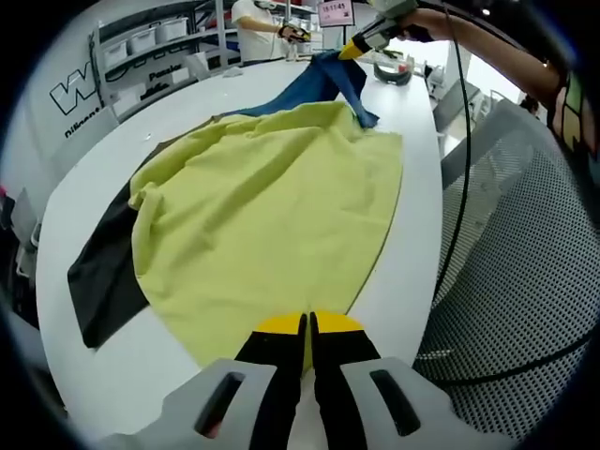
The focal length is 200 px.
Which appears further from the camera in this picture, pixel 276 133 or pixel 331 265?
pixel 276 133

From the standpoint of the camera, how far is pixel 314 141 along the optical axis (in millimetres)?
248

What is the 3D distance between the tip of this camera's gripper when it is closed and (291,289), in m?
0.012

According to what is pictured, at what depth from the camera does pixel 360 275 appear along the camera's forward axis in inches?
5.41

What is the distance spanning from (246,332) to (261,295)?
0.028m

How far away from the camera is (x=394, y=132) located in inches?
11.13

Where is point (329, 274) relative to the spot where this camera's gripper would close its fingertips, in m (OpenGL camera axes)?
(0.020, 0.015, -0.014)

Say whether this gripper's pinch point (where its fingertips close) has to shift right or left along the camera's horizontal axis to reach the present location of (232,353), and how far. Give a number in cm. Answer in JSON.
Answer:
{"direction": "left", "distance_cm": 4.3}

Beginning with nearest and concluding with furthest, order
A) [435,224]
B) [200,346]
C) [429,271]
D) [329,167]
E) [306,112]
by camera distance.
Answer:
[200,346]
[429,271]
[435,224]
[329,167]
[306,112]

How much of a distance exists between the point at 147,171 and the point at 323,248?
0.229 meters

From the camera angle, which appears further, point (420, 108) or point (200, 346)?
point (420, 108)

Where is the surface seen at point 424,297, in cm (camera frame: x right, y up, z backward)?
(9.0, -5.5, -12.4)

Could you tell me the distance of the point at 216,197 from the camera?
0.583 ft

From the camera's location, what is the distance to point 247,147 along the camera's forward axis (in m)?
0.222

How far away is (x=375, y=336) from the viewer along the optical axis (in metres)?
0.110

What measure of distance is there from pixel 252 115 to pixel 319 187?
0.226 metres

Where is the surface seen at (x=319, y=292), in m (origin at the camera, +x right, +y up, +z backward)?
(0.010, -0.046, -0.130)

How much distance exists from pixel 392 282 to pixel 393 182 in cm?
11.8

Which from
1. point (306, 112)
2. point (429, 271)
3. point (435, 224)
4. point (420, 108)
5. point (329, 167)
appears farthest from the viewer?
point (420, 108)

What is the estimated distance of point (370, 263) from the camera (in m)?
0.143

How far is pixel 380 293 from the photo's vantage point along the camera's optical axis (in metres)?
0.128

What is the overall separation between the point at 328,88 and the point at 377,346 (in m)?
0.367

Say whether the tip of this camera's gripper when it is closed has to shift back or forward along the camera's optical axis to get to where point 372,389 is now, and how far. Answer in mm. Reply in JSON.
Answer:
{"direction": "back", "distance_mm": 81}

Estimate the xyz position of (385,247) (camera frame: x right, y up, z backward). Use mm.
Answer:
(66, -19, -152)

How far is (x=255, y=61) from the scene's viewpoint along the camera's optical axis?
111.7cm

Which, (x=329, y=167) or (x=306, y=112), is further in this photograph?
(x=306, y=112)

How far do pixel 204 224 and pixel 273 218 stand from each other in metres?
0.061
